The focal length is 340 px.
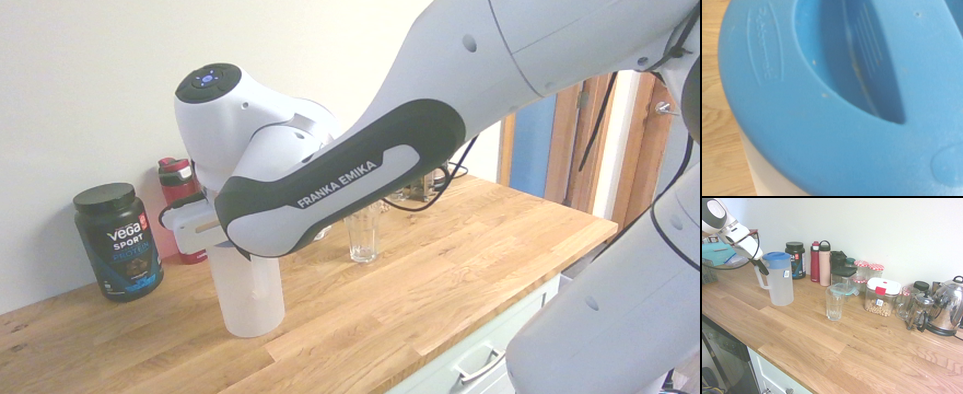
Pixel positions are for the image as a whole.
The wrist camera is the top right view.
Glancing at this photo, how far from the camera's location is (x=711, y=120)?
328 millimetres

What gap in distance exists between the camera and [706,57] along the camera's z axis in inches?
14.40

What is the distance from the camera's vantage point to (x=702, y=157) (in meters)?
0.306

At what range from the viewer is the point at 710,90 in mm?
345

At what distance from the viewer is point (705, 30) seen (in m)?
0.385
